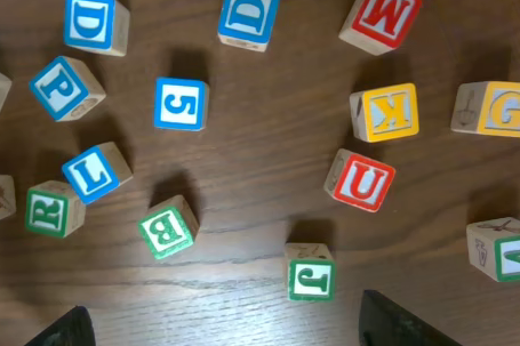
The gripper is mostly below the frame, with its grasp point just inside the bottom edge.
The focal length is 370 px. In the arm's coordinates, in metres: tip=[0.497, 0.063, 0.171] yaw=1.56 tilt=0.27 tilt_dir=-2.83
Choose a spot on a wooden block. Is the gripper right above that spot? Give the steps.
Wooden block: at (506, 242)
Where the gripper would land: (237, 199)
Gap right in the picture ≈ 0.169 m
Gap up in the picture ≈ -0.019 m
Picture right, in the arm's axes = (cos(yaw), sin(yaw)) = (cos(1.56), sin(1.56)) = (0.011, 1.000)
Picture up, in the arm's axes = (-sin(yaw), cos(yaw)) = (-1.000, 0.011)
Move = gap right × picture right + gap up × picture up = 0.169 × (0.011, 1.000) + (-0.019) × (-1.000, 0.011) = (0.021, 0.169) m
Target = tip + move = (0.497, 0.063) + (0.021, 0.169) = (0.518, 0.232) m
Length of the move = √(0.021² + 0.169²) = 0.170 m
Lined up (within 0.02 m)? 0.170 ≥ 0.02, so no
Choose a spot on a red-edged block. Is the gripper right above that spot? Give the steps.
Red-edged block: at (359, 179)
Where the gripper would land: (237, 199)
Gap right in the picture ≈ 0.076 m
Gap up in the picture ≈ 0.020 m
Picture right, in the arm's axes = (cos(yaw), sin(yaw)) = (cos(1.56), sin(1.56)) = (0.011, 1.000)
Picture up, in the arm's axes = (-sin(yaw), cos(yaw)) = (-1.000, 0.011)
Move = gap right × picture right + gap up × picture up = 0.076 × (0.011, 1.000) + 0.020 × (-1.000, 0.011) = (-0.019, 0.076) m
Target = tip + move = (0.497, 0.063) + (-0.019, 0.076) = (0.478, 0.139) m
Length of the move = √((-0.019)² + 0.076²) = 0.078 m
Lined up (within 0.02 m)? 0.078 ≥ 0.02, so no
